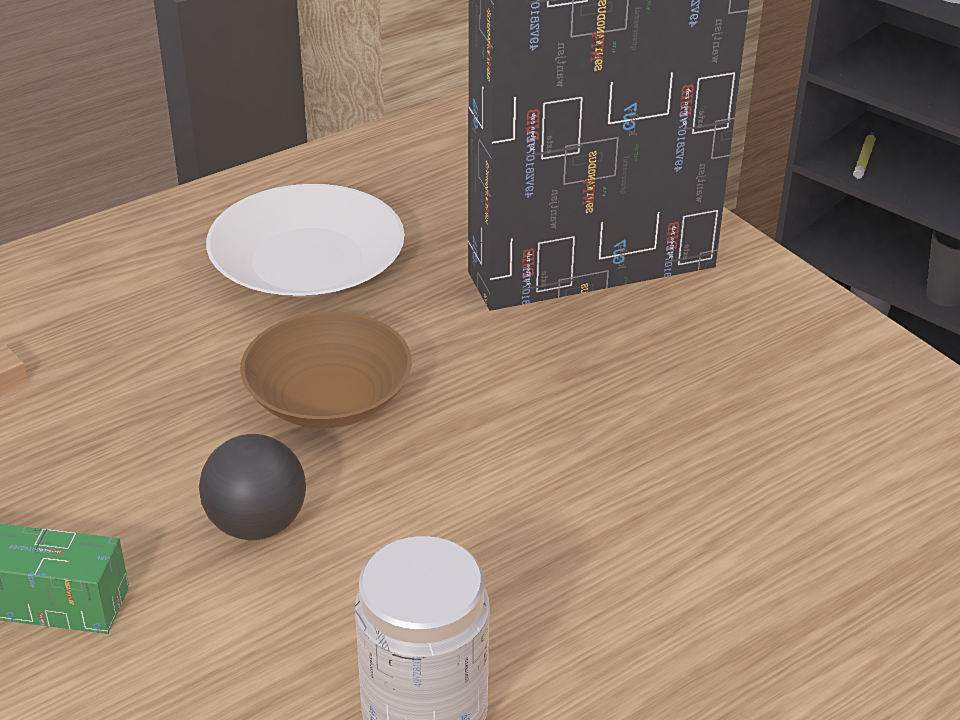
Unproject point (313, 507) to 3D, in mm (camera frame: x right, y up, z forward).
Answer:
(-108, -96, 1000)

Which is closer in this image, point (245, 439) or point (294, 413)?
point (245, 439)

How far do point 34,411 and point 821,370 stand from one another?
561mm

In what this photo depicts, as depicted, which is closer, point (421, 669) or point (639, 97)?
point (421, 669)

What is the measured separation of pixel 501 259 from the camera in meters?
1.14

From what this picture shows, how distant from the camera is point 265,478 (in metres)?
0.94

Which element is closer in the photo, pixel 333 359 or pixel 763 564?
pixel 763 564

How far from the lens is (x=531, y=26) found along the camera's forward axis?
102.7cm

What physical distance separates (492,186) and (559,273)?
0.341ft

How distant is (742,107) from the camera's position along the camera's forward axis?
2750 mm

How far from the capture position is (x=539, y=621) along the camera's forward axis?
0.93 m

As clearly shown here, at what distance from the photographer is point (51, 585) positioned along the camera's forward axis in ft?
2.93

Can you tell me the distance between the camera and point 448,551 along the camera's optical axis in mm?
819

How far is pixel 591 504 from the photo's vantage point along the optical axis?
39.54 inches

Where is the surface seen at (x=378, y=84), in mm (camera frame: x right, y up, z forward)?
(-149, 404, 2253)

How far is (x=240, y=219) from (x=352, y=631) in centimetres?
43.1

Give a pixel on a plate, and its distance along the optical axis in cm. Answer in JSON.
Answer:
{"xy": [305, 239], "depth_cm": 123.3}

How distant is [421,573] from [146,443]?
316mm

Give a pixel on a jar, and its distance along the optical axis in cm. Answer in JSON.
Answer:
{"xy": [422, 632], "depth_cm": 78.1}
